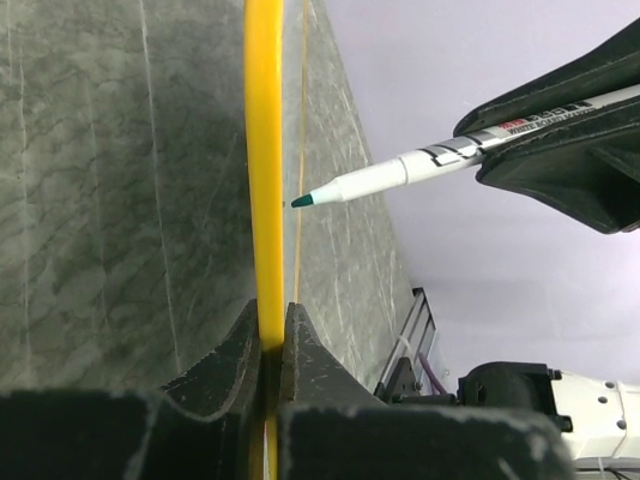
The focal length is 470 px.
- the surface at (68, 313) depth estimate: 0.18 m
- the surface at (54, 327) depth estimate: 0.18 m
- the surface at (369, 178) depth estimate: 0.14 m
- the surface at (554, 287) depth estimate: 0.68 m
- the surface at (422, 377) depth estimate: 0.60 m
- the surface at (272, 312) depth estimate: 0.10 m
